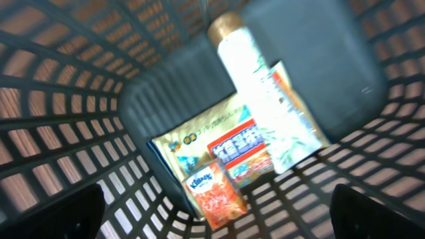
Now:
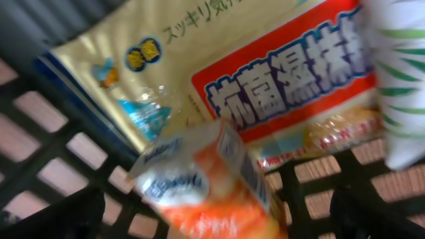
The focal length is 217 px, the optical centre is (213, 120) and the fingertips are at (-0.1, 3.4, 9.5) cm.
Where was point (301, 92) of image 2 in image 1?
[243, 148]
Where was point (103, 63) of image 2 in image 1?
[173, 142]
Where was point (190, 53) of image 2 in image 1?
[206, 137]
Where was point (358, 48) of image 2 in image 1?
[258, 134]
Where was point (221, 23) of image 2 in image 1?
[216, 128]
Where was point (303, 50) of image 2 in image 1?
[241, 135]
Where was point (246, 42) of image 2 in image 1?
[224, 133]
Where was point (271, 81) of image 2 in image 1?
[233, 145]
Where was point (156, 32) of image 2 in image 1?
[195, 131]
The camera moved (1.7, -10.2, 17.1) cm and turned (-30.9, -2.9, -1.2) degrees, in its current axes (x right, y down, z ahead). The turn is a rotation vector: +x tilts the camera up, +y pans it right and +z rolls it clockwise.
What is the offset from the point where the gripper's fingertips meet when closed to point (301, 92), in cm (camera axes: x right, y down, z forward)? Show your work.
In image 1: (243, 148)
Lens distortion: small
Corrected for the turn = (243, 148) rotated by (30.9, 2.9, 1.2) degrees = (258, 26)
Disparity in y = 26 - 92 = -66 px
Pixels from centre = 26 - 120 = -94 px
Depth = (focal length * move down - pixels from centre * move ahead) / disparity = (217 * (-10.2) - (-94) * 17.1) / (-66) = (-2213.4 - (-1607.4)) / (-66) = -606 / (-66) = 9.2 cm
Right of the camera = (x - centre x) * depth / focal length = (301 - 213) * 9.2 / 217 = 3.7 cm
Down from the camera = (y - centre y) * depth / focal length = (92 - 120) * 9.2 / 217 = -1.2 cm
From the fingertips = (right, down, depth) - fingertips = (3.7, -1.2, 9.2) - (-0.1, 3.4, 9.5) = (3.8, -4.6, -0.3) cm
If I closed now, would that point be between the fingertips? no
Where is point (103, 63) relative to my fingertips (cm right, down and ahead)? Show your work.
In image 1: (173, 142)
Lens distortion: small
Corrected for the turn = (173, 142) rotated by (30.9, 2.9, 1.2) degrees = (182, 18)
Disparity in x = 182 - 103 = 79 px
Pixels from centre = 182 - 213 = -31 px
Depth = (focal length * move right - pixels from centre * move ahead) / disparity = (217 * 1.7 - (-31) * 17.1) / 79 = (368.9 - (-530.1)) / 79 = 899 / 79 = 11.4 cm
Right of the camera = (x - centre x) * depth / focal length = (103 - 213) * 11.4 / 217 = -5.8 cm
Down from the camera = (y - centre y) * depth / focal length = (63 - 120) * 11.4 / 217 = -3.0 cm
From the fingertips = (right, down, depth) - fingertips = (-5.8, -3.0, 11.4) - (-0.1, 3.4, 9.5) = (-5.7, -6.4, 1.9) cm
If I closed now, would that point be between the fingertips? no
